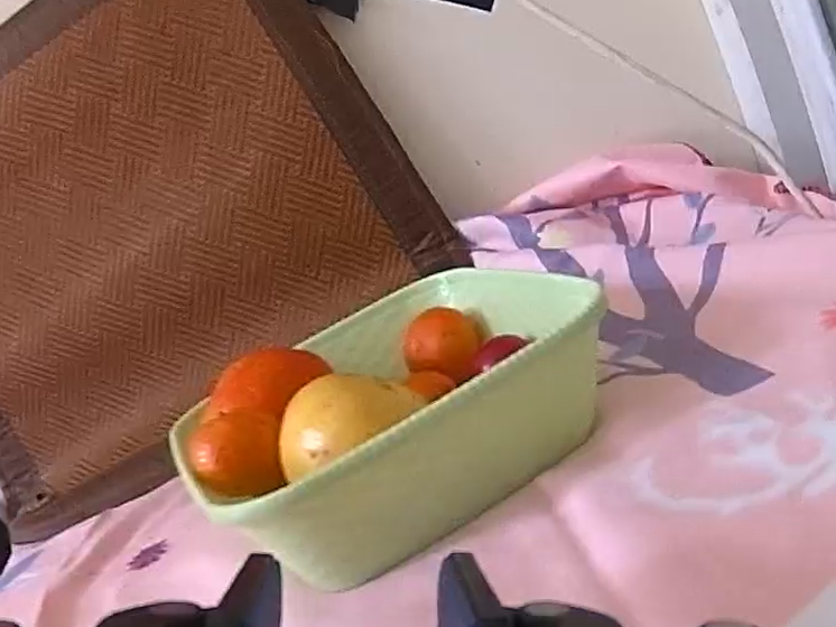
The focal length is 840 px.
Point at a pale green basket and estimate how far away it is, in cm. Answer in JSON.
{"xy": [345, 524], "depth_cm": 28.4}
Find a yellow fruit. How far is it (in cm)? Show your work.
Position in the image: (338, 412)
Edges: (279, 446), (389, 381)
Span in the image = sqrt((389 - 279)^2 + (446 - 381)^2) = 128 px
Actual span: about 4.8 cm
Distance from the camera = focal length * actual span / span in the image = 840 * 4.8 / 128 = 31.5 cm
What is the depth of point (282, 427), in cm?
32.5
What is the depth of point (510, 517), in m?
0.296
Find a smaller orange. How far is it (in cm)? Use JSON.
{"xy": [233, 452], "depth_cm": 32.2}
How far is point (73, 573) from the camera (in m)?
0.417
